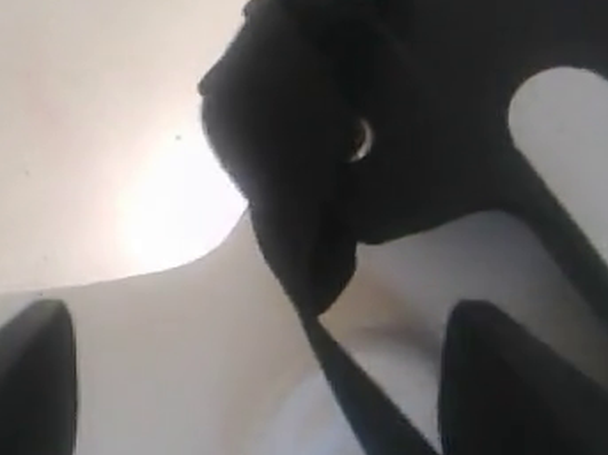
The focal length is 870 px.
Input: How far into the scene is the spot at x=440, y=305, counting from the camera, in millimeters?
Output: About 192 millimeters from the camera.
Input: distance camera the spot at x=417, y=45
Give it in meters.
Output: 0.176 meters or so.
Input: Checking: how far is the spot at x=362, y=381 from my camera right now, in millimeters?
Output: Around 161 millimeters.
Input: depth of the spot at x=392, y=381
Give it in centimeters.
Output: It's roughly 19.3 centimeters from the lens.
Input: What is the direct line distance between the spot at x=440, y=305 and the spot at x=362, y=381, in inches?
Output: Somewhere around 1.5 inches.
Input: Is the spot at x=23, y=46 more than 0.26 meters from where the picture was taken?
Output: Yep.
